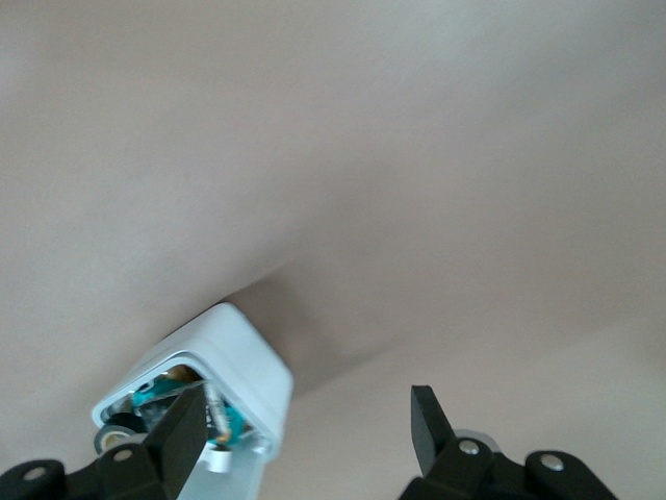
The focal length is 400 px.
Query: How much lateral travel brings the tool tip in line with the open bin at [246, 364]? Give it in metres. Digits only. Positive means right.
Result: -0.080
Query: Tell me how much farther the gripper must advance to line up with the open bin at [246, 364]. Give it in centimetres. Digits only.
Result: 24.6
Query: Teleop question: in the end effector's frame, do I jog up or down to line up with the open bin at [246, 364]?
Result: down
